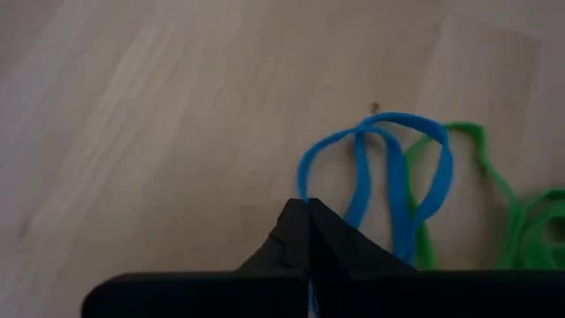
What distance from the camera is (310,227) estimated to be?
84 mm

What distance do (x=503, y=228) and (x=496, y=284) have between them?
9.2 centimetres

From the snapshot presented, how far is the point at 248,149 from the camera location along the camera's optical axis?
0.115 meters

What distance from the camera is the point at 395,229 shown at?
4.30 inches

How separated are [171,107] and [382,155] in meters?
0.090

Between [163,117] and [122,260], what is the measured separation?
0.058 meters

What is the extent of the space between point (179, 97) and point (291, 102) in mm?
48

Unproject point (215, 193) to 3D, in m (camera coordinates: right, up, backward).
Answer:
(-0.027, -0.012, -0.111)

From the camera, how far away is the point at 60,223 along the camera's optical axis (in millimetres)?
110

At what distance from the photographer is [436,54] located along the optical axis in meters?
0.122

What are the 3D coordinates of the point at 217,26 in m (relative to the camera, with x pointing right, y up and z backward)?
(-0.030, 0.061, -0.128)

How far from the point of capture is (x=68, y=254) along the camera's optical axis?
107 mm

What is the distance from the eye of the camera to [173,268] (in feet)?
0.346

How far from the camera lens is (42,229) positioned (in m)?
0.110

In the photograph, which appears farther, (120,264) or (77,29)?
(77,29)
